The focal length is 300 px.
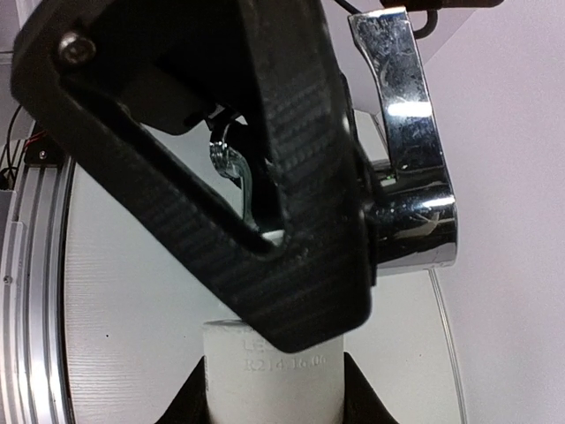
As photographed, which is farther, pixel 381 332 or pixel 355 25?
pixel 381 332

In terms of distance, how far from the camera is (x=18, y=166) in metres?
0.357

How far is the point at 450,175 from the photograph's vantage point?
635 mm

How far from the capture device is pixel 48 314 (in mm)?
301

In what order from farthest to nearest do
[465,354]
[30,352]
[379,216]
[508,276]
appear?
[465,354] > [508,276] > [30,352] > [379,216]

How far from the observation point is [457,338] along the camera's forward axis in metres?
0.579

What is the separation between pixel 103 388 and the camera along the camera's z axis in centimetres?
30.0

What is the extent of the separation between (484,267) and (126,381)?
68.7 centimetres

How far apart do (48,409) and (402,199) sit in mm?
434

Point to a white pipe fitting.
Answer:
(274,357)

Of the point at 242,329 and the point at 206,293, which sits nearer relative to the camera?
the point at 242,329

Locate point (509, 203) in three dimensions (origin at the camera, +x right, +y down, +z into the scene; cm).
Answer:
(47.9, -1.9, 49.8)

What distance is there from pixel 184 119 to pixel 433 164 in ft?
0.267

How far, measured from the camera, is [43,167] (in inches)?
14.75

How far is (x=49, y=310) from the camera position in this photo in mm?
304

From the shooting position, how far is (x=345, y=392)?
0.064m

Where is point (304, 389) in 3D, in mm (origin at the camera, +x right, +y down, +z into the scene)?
(6, 40, 61)
